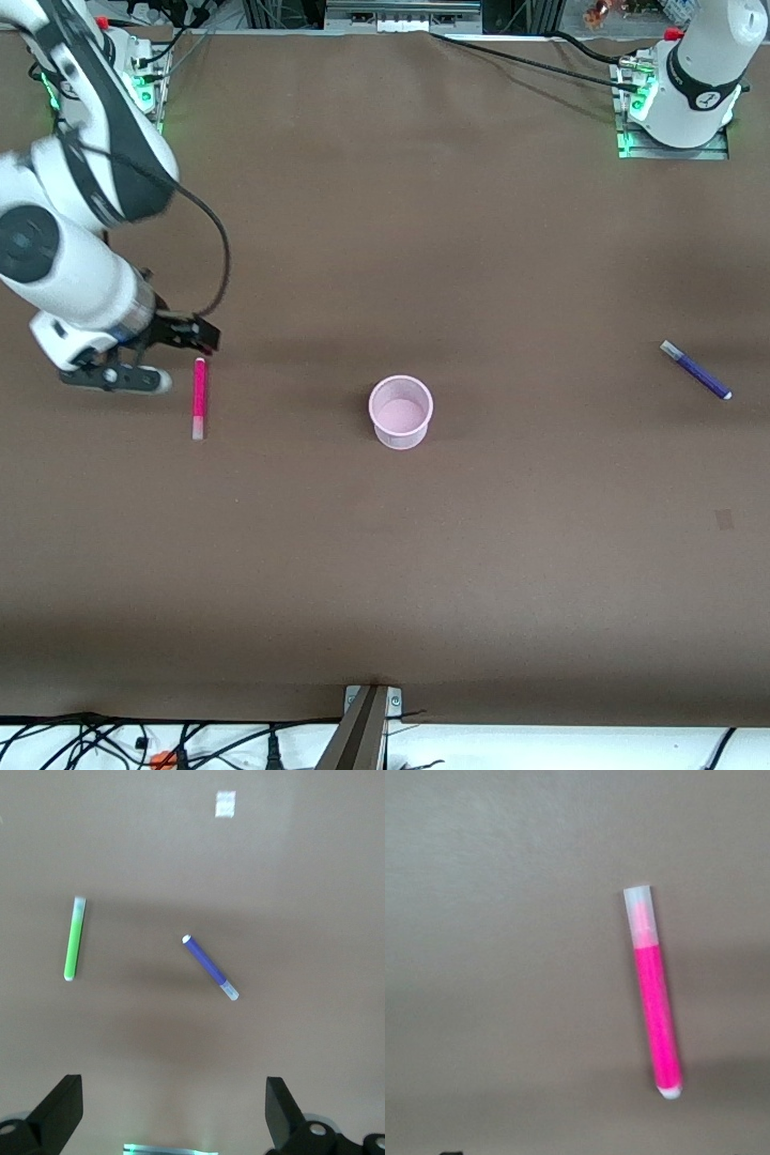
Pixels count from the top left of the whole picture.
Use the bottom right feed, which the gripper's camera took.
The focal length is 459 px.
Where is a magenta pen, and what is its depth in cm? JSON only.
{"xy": [652, 991], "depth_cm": 27.2}
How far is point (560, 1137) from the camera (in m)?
0.310
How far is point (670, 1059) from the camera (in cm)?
28.1
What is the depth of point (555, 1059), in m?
0.297
